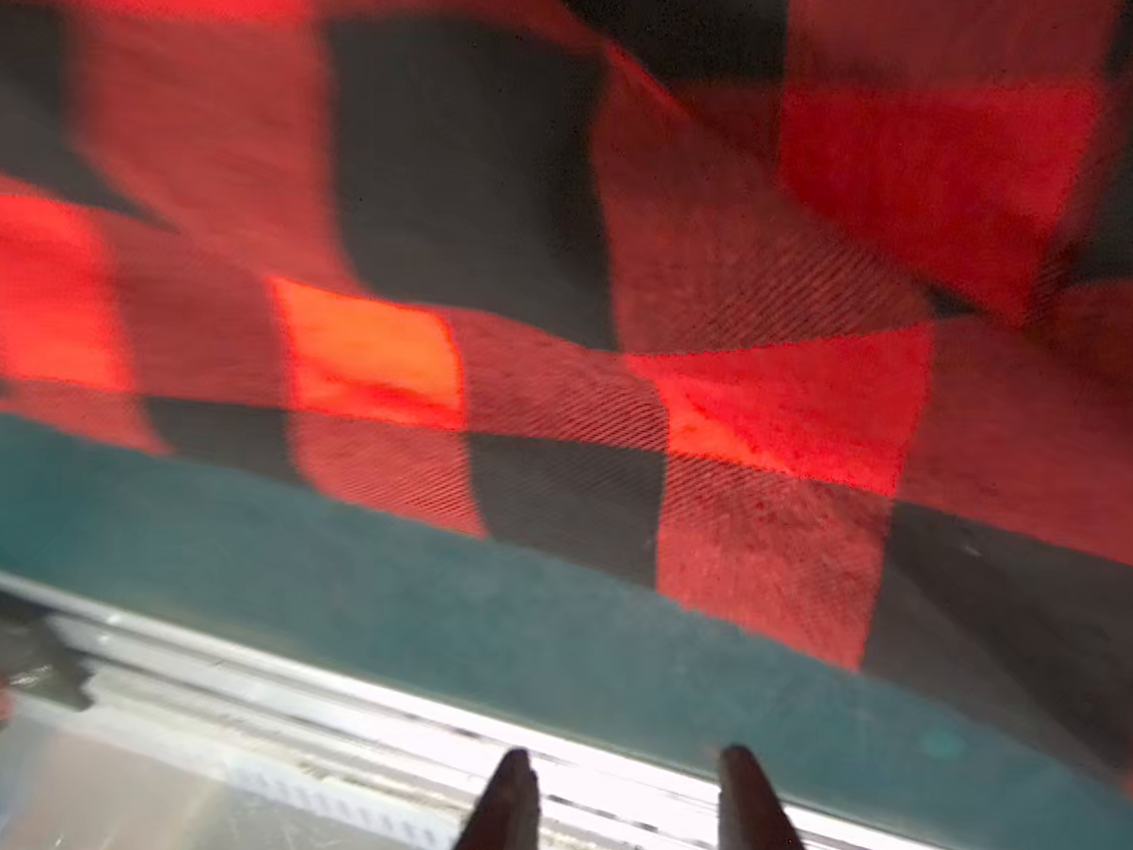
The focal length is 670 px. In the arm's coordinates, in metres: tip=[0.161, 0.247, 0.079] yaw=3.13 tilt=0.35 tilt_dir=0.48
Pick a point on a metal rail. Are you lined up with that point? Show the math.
Metal rail: pixel (673, 804)
Going straight down, the gripper lands at: (678, 522)
Gap right in the image: about 0.004 m
Gap up in the image: about -0.146 m
Image right, in the arm's axes = (cos(yaw), sin(yaw)) = (cos(3.13), sin(3.13)) = (-1.000, 0.012)
Image up, in the arm's axes = (-sin(yaw), cos(yaw)) = (-0.012, -1.000)
Move = gap right * image right + gap up * image up = 0.004 * (-1.000, 0.012) + (-0.146) * (-0.012, -1.000) = (-0.002, 0.146) m
Goal = tip + move = (0.161, 0.247) + (-0.002, 0.146) = (0.159, 0.393) m
Distance to move = sqrt((-0.002)^2 + 0.146^2) = 0.146 m
Lined up (within 0.02 m)? 0.146 >= 0.02, so no
